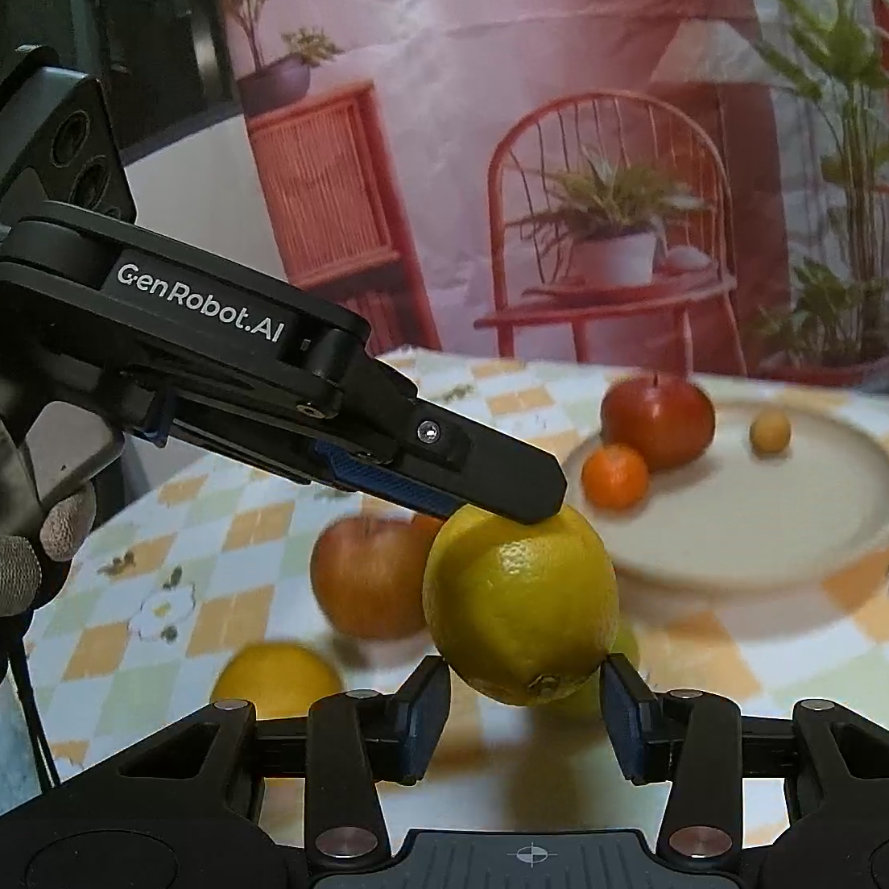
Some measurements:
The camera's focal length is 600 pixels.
The cream plate located at (738,519) and the lemon located at (518,603) sit about 22 centimeters from each other.
Edge to edge, the red apple located at (657,414) spans 7 centimeters.
Between the red apple located at (657,414) and the lemon located at (518,603), the object deeper in the scene is the red apple.
To grasp the lemon located at (518,603), the gripper must open about 5 centimeters.
The camera's distance to the cream plate located at (738,519) comes out to 32 centimeters.
